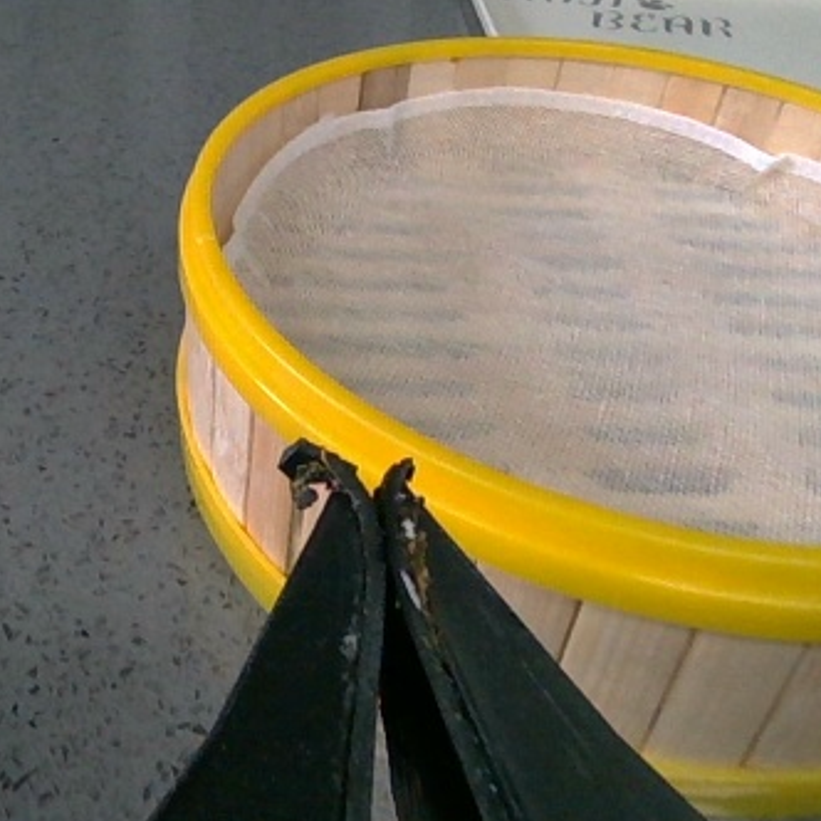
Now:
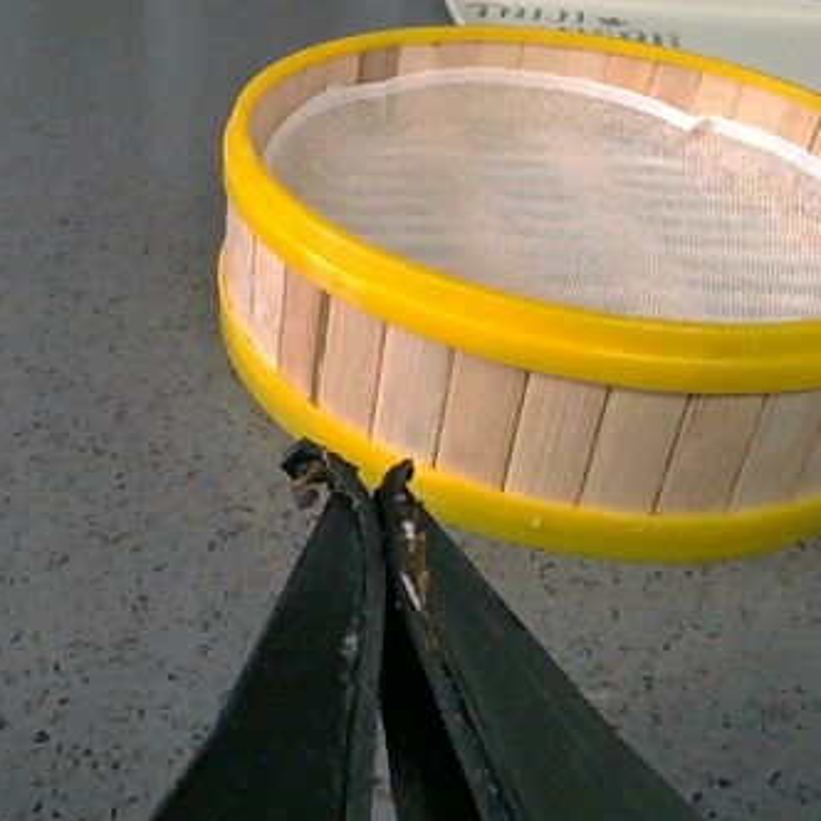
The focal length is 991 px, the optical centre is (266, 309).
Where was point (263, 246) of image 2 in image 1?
[222, 373]
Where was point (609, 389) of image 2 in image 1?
[694, 633]
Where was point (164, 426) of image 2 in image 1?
[97, 589]
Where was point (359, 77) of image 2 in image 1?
[360, 103]
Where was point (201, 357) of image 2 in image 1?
[152, 479]
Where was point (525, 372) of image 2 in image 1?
[575, 601]
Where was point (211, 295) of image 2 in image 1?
[171, 384]
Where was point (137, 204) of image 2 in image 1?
[91, 250]
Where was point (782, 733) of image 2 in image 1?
out of view
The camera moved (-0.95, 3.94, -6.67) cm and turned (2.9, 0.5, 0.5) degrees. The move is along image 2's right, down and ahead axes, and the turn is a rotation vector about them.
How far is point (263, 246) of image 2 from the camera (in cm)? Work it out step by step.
In image 1: (222, 373)
Lens distortion: small
Without the rotation = (222, 373) rotated by (-2.9, -0.5, -0.5) degrees = (214, 424)
Disparity in y = 424 - 246 = 178 px
Pixels from centre = 424 - 309 = 115 px
Depth = (focal length * move down - pixels from centre * move ahead) / disparity = (991 * 3.94 - 115 * (-6.67)) / 178 = (3904.54 - (-767.05)) / 178 = 4671.59 / 178 = 26.2 cm
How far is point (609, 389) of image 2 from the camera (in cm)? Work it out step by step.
In image 1: (694, 633)
Lens distortion: small
Without the rotation = (694, 633) rotated by (-2.9, -0.5, -0.5) degrees = (694, 684)
Disparity in y = 684 - 389 = 295 px
Pixels from centre = 684 - 309 = 375 px
Depth = (focal length * move down - pixels from centre * move ahead) / disparity = (991 * 3.94 - 375 * (-6.67)) / 295 = (3904.54 - (-2501.25)) / 295 = 6405.79 / 295 = 21.7 cm
